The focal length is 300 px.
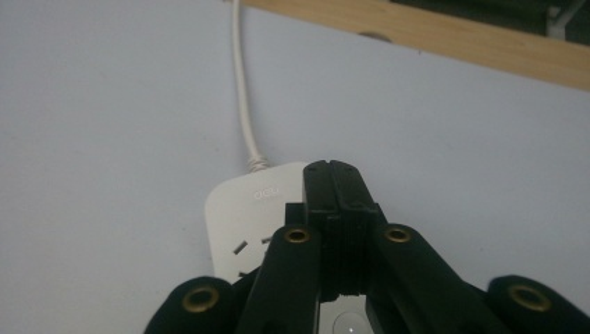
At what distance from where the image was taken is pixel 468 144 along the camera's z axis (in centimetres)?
22.7

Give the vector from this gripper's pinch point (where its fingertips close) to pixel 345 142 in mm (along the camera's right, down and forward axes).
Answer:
(30, -25, 115)

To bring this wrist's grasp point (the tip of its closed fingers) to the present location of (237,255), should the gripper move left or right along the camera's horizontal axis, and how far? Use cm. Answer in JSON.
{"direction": "left", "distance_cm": 3.7}

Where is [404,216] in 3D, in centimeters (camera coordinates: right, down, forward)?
(7.1, 3.2, 19.5)

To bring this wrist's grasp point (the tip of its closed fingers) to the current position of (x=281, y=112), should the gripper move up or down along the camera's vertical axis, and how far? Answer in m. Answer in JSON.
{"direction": "up", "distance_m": 0.051}

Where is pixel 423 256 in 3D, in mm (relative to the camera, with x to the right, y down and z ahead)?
(27, 19, 63)

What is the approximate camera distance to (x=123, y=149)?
22.2 centimetres

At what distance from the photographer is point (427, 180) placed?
21.0 cm

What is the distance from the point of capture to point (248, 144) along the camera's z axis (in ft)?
0.667

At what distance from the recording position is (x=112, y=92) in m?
0.254

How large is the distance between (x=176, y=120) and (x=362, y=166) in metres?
0.148

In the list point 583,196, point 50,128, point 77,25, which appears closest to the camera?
point 583,196

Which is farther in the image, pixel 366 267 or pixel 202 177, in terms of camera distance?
pixel 202 177

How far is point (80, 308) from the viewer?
0.164m

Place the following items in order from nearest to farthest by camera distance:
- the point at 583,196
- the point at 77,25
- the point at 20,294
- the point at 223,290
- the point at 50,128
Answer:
the point at 223,290 → the point at 20,294 → the point at 583,196 → the point at 50,128 → the point at 77,25

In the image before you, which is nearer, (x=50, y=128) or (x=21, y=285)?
(x=21, y=285)

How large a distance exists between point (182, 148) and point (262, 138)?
0.193 ft

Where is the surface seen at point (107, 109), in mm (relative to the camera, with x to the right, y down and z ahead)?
(-151, -47, 244)

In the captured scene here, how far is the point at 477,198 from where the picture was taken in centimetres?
20.2

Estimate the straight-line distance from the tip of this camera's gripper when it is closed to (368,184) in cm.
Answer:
10.4

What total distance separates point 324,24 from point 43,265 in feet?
1.022

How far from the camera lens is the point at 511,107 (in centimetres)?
24.7

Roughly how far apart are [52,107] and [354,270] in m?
0.281

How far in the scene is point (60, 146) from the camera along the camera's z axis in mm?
223

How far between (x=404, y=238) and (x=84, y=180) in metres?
0.220

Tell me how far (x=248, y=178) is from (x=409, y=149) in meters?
0.124

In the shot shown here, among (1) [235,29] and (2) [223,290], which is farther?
(1) [235,29]
